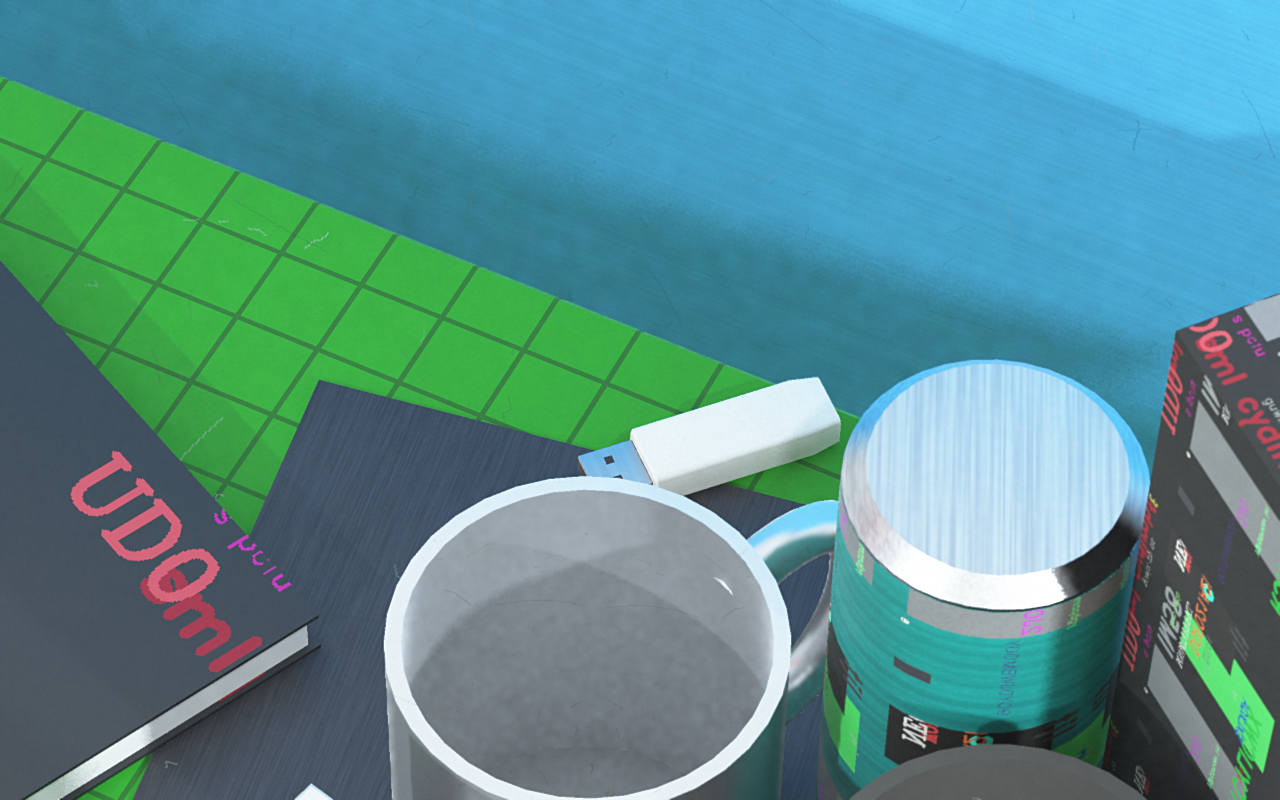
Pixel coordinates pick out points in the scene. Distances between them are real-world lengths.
Distance (the point at (1171, 98), the point at (1053, 330)) = 10.6 cm
sensor-to-point at (333, 186) distance = 132.5 cm
depth to the mug near (601, 648) = 88.6 cm
the USB stick near (723, 439) distance to camera = 95.3 cm
est. distance the USB stick near (723, 439) to the mug near (601, 648) = 8.1 cm
